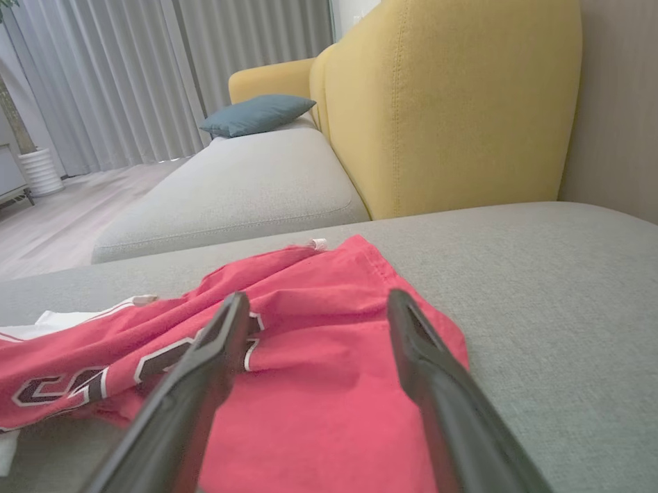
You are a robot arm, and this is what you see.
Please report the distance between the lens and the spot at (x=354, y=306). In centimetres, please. 22.9 centimetres
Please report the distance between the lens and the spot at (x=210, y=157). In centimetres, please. 114.9 centimetres
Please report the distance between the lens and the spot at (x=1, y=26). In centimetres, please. 294.7 centimetres
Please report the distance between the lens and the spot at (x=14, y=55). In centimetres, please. 306.8 centimetres
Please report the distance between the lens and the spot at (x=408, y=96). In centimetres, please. 51.8 centimetres
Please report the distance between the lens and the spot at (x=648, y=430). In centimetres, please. 16.7 centimetres
